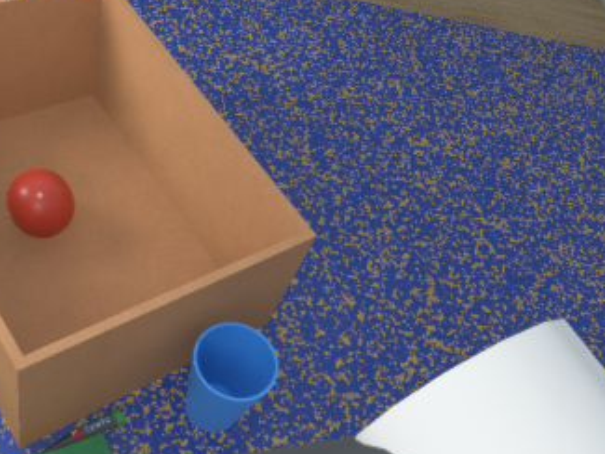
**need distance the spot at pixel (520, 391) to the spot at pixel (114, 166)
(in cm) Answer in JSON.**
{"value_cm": 70.4}

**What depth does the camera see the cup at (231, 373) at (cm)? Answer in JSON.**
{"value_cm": 70.8}

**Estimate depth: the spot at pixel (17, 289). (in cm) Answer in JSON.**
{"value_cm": 71.7}

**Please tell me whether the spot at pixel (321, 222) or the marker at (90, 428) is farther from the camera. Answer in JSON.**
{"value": "spot at pixel (321, 222)"}

